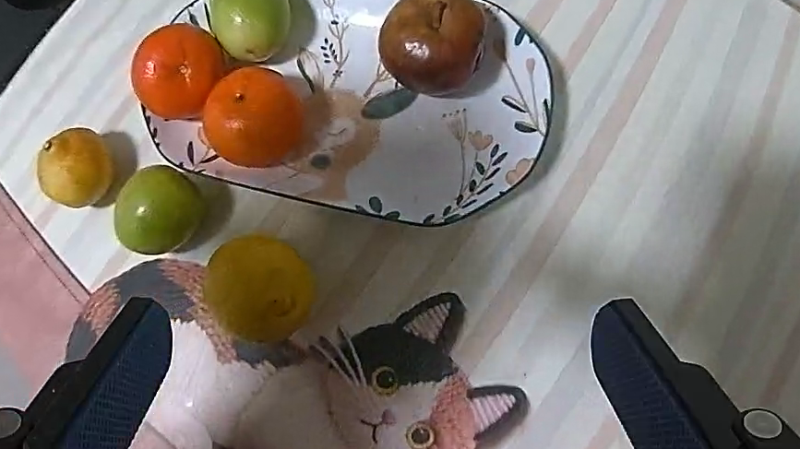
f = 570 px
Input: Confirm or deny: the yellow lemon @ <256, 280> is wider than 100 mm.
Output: no
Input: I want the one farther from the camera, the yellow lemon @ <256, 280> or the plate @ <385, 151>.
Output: I'd go with the plate.
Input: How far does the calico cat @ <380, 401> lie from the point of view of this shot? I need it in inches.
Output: That's 12.1 in.
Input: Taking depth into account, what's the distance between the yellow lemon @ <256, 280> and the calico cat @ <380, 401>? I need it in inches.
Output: Straight line: 4.0 in.
